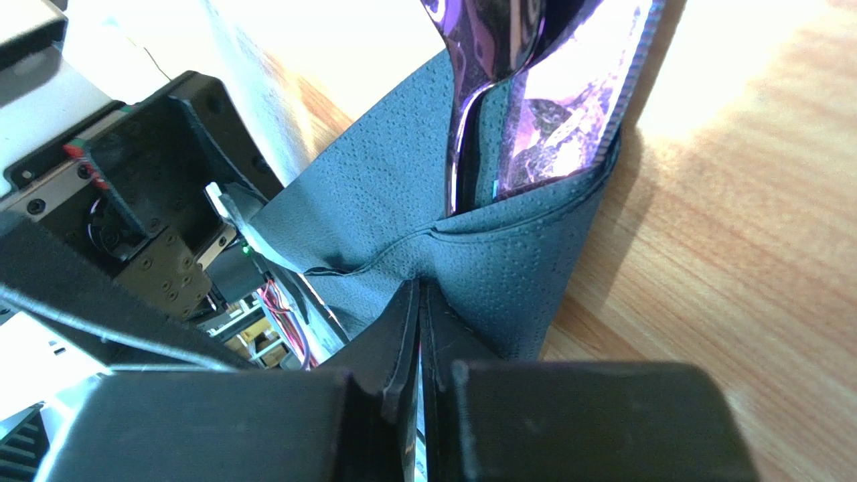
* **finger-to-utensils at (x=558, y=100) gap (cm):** 9.5
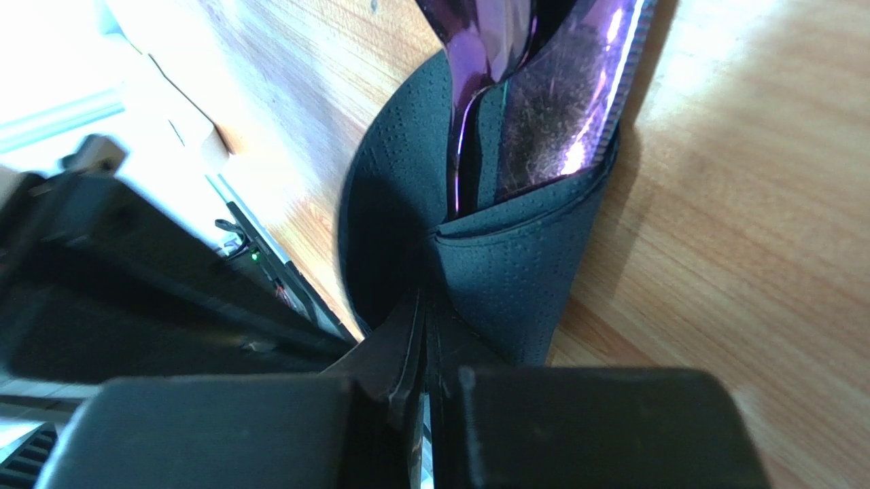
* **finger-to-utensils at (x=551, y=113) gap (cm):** 9.4
